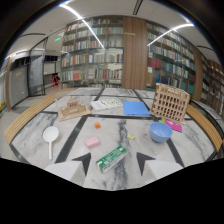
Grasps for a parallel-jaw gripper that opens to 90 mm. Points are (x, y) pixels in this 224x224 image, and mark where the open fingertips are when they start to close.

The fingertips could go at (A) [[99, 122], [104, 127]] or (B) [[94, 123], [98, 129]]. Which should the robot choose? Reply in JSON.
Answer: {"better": "B", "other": "misses"}

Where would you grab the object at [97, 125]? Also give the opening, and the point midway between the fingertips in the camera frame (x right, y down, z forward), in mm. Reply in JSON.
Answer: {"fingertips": [[93, 126], [101, 125]], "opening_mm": 56, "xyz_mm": [-95, 88, 554]}

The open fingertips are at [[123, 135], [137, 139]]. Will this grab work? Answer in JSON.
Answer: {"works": true}

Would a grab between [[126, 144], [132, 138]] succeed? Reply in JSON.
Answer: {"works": false, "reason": "finger_hits_object"}

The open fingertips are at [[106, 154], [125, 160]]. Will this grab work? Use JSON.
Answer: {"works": true}

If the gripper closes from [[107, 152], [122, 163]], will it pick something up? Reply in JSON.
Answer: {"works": true}

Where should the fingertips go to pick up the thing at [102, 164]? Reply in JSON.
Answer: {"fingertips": [[105, 153], [119, 166]]}

